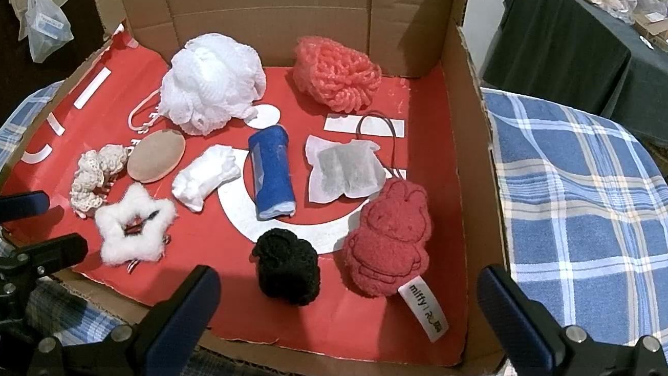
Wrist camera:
Say which is nearer to the lens: the blue roll or the black pompom.
(A) the blue roll
(B) the black pompom
(B) the black pompom

What's the camera depth reading for the blue plaid cloth at [598, 237]?
(A) 0.271m
(B) 0.614m
(C) 0.408m
(D) 0.180m
(D) 0.180m

closer one? the pink plush at [334, 72] / the white cloth at [214, 167]
(A) the pink plush
(B) the white cloth
(B) the white cloth

What's the minimum gripper opening that fits around the blue roll?
(A) 0.024m
(B) 0.045m
(C) 0.162m
(D) 0.086m
(A) 0.024m

